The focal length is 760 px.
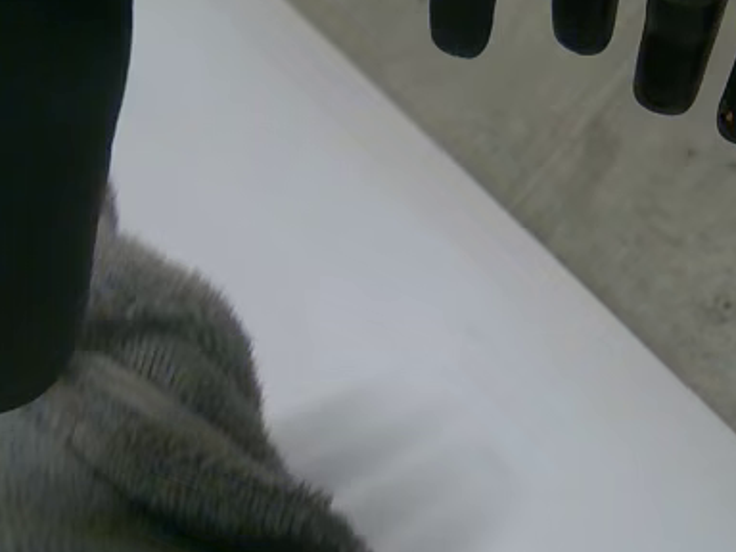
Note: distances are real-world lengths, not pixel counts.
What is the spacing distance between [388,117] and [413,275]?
29.0 cm

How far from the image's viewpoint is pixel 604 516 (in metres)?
0.404

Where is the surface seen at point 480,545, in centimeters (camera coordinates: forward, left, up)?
(33.3, -5.1, -12.2)

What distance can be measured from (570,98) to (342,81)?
0.222 m

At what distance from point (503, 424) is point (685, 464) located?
18.9 centimetres

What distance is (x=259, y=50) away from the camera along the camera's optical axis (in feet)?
2.220

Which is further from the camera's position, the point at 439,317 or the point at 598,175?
the point at 598,175

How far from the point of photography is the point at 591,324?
632mm

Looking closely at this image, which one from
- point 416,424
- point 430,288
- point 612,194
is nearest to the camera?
point 416,424

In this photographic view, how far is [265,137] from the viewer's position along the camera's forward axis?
0.540 meters

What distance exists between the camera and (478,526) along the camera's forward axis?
0.342 meters

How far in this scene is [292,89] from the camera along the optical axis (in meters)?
0.647

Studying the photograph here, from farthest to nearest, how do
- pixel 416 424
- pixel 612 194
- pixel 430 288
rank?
1. pixel 612 194
2. pixel 430 288
3. pixel 416 424

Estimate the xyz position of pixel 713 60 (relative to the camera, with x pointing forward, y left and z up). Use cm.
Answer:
(61.8, -29.0, 18.1)

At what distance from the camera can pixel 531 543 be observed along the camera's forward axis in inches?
13.87

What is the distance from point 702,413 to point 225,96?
0.467 metres

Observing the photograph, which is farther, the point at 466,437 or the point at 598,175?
the point at 598,175

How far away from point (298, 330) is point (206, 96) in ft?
0.746

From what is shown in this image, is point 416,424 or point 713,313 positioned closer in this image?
point 416,424

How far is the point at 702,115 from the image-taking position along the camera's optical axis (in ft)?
2.073

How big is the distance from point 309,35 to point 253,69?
0.201 metres

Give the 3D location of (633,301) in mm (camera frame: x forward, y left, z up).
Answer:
(681, -246, -24)

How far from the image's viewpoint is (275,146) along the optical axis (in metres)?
0.536
